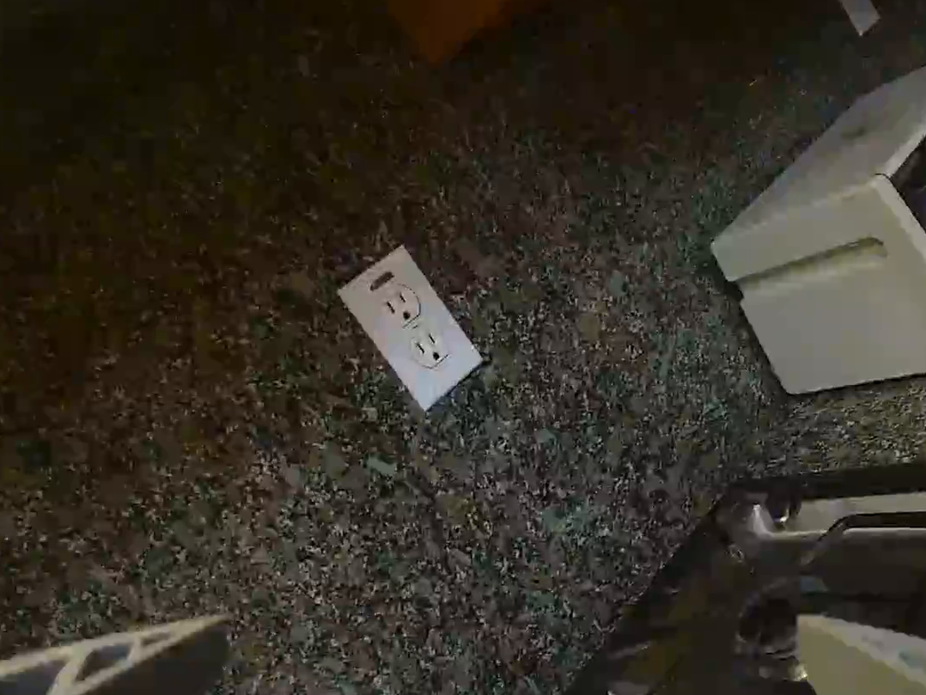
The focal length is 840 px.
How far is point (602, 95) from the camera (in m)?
0.779
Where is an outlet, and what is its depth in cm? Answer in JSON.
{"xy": [399, 308], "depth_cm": 64.2}
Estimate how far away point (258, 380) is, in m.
0.578
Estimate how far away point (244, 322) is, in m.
0.577
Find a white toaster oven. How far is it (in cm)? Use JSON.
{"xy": [872, 267], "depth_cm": 69.8}
